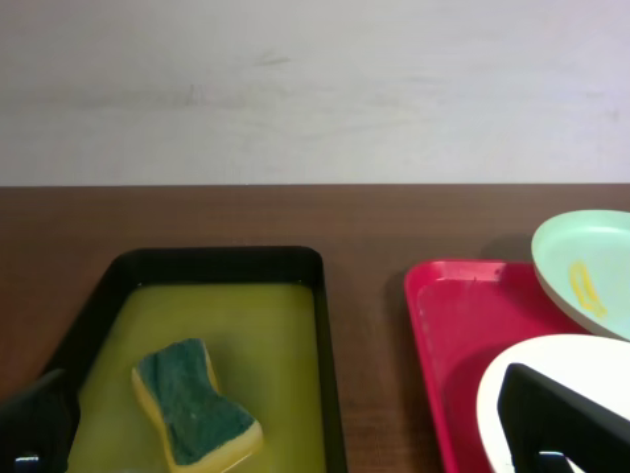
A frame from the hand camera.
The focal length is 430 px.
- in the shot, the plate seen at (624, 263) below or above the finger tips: Above
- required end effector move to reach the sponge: Left: 0.047 m, down: 0.136 m and forward: 0.101 m
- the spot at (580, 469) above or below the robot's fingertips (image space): Below
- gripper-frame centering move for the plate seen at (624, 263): Right: 0.314 m and down: 0.125 m
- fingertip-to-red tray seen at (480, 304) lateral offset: Right: 0.166 m
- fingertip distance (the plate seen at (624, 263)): 0.439 m
